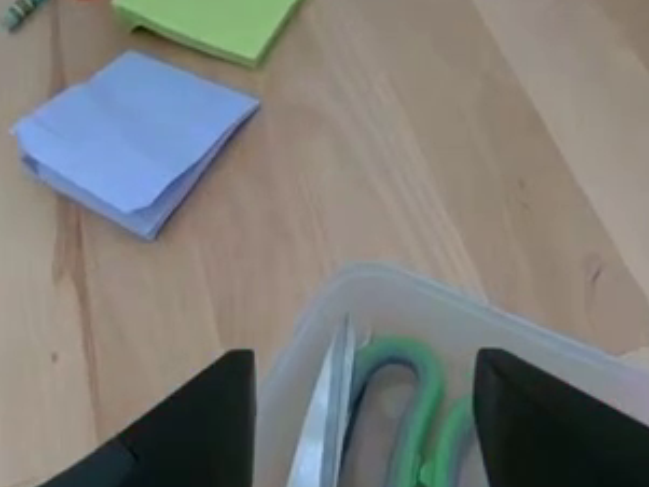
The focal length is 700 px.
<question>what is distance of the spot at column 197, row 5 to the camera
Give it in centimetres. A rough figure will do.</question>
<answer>I'd estimate 31 cm.</answer>
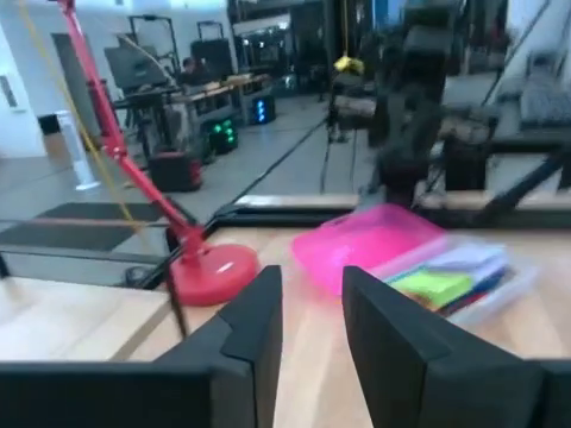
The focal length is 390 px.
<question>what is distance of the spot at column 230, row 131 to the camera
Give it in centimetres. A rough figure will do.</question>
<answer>I'd estimate 504 cm.</answer>
